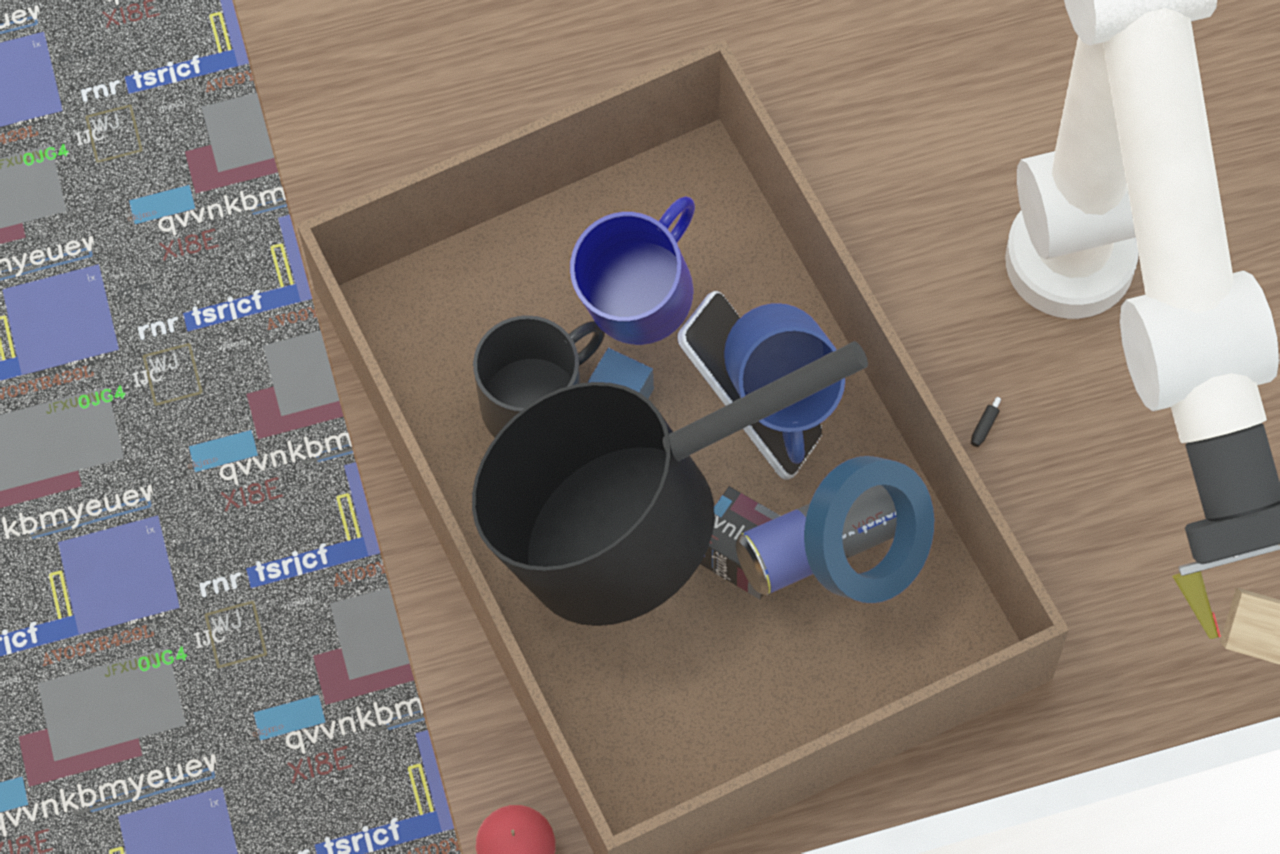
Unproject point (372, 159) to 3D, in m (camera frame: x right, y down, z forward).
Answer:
(-0.238, -0.238, 2.603)

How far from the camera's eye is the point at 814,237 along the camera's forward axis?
8.109 ft

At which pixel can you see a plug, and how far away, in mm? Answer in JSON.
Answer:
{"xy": [985, 423], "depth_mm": 2474}

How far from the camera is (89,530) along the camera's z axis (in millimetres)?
3421

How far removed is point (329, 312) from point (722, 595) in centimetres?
41.9

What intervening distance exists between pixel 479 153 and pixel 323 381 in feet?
3.507

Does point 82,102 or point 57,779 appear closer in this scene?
point 57,779

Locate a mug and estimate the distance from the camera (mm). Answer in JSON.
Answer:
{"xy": [775, 355], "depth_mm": 2410}

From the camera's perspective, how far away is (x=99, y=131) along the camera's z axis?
11.935 feet

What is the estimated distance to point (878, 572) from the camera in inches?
91.84

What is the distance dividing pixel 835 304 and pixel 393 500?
41.2 cm

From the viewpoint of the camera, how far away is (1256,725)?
1.840 metres

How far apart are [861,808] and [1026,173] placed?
1.776ft

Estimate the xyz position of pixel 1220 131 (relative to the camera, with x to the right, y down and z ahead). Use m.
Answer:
(0.516, -0.263, 2.597)

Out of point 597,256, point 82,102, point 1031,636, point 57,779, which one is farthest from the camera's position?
point 82,102

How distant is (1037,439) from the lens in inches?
97.64

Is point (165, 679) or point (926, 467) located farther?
point (165, 679)

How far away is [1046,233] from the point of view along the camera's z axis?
2.407m

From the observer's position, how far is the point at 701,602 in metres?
2.424
